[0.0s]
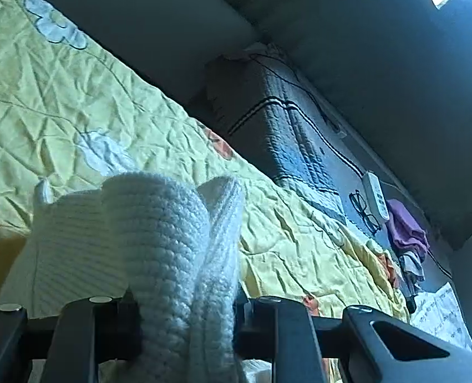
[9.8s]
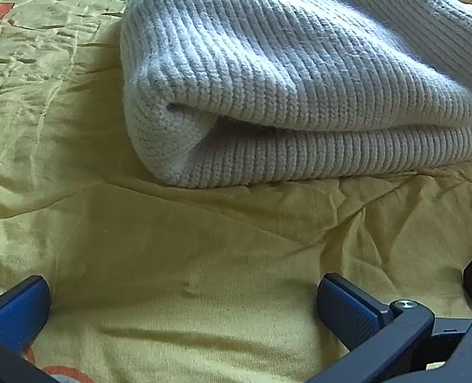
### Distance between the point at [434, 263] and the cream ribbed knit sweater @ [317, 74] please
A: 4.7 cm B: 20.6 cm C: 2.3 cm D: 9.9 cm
D

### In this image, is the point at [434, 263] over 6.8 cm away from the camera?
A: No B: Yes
B

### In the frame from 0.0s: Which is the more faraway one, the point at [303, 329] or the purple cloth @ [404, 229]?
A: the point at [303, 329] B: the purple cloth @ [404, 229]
B

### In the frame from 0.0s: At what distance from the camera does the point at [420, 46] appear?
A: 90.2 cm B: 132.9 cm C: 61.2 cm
B

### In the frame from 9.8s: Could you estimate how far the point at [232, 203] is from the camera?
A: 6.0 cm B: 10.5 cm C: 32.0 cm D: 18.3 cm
D

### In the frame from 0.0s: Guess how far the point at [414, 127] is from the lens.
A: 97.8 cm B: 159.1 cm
B

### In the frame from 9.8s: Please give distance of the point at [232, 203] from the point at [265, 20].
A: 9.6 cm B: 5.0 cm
A

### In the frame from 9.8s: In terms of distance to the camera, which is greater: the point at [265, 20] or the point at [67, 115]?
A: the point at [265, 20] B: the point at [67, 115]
B

